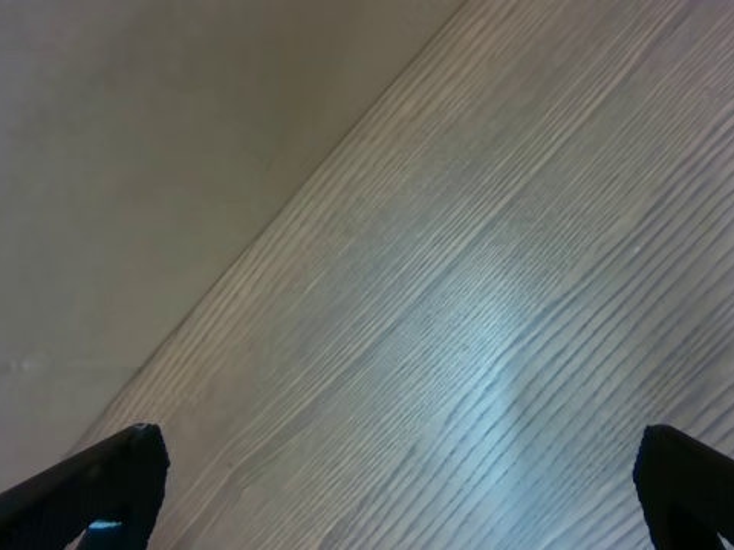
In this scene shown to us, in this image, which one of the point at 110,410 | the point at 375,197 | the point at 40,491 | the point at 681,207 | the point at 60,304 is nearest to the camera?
the point at 40,491

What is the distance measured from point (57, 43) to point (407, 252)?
0.29 meters

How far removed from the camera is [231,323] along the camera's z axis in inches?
20.01

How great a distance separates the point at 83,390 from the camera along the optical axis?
19.63 inches

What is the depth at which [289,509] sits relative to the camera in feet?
1.48

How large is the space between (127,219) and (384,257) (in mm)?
214

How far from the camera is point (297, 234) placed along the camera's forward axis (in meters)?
0.50

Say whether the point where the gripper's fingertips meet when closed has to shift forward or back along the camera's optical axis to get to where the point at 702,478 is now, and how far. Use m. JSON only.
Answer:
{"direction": "back", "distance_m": 0.023}

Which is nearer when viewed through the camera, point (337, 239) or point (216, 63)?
point (216, 63)

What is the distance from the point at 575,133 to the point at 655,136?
6.2 cm

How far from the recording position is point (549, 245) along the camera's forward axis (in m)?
0.41

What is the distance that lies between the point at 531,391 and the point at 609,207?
16.4cm

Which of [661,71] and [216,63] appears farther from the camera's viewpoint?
[661,71]

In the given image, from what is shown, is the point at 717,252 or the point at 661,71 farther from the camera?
the point at 661,71

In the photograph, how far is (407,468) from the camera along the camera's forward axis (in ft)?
1.37

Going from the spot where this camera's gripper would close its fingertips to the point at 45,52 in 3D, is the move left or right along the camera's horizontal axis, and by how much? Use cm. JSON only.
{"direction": "left", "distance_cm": 17.9}

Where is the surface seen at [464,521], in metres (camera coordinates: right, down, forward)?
(0.079, 0.199, 0.394)

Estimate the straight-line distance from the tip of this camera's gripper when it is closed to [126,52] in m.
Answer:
0.31

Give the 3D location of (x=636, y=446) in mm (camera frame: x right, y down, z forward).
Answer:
(202, 129, 358)

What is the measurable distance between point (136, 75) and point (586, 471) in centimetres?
41.9

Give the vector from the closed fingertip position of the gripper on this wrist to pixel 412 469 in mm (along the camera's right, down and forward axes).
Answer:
(34, 130, 322)

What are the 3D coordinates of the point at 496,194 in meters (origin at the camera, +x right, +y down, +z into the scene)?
(0.114, -0.071, 0.431)

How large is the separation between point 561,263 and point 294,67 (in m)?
0.27

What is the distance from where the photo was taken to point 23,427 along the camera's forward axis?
47.4 centimetres

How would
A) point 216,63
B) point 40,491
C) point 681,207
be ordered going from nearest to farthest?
point 40,491 → point 216,63 → point 681,207

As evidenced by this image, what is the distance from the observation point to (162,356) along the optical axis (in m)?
0.53

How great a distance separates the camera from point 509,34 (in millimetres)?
453
